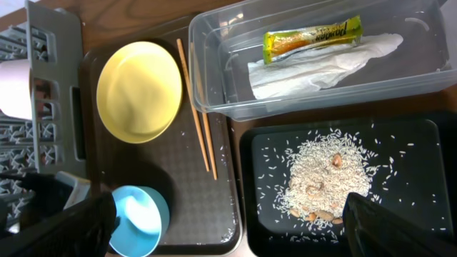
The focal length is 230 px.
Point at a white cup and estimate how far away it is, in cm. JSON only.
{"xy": [15, 68], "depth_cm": 39.3}
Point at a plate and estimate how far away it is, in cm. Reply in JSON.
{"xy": [140, 86], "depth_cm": 43.8}
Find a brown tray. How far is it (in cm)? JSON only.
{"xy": [161, 164], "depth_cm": 42.0}
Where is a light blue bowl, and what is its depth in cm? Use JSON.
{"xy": [133, 243], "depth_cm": 40.7}
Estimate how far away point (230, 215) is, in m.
0.376
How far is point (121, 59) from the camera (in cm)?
44.3
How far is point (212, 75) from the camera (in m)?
0.329
